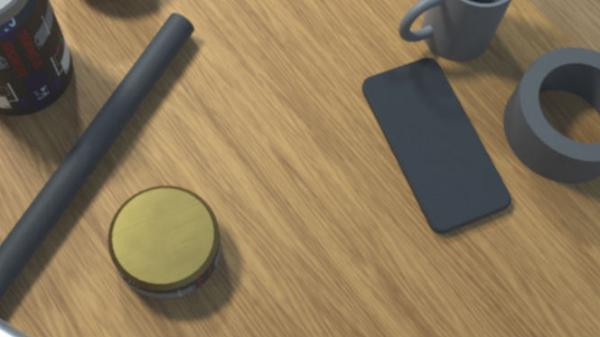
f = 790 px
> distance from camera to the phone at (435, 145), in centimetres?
68.0
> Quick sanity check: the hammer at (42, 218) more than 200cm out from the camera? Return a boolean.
false
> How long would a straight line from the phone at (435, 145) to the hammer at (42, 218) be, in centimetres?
32.9
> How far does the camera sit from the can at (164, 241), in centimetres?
60.5
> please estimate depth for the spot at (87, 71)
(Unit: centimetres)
69.9
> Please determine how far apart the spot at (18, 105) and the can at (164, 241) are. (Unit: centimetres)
17.5
